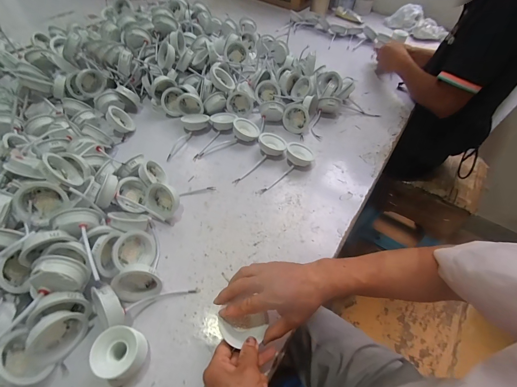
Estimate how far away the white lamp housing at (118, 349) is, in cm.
35.7
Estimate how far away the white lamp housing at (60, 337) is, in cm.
36.4
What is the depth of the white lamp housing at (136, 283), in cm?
40.6
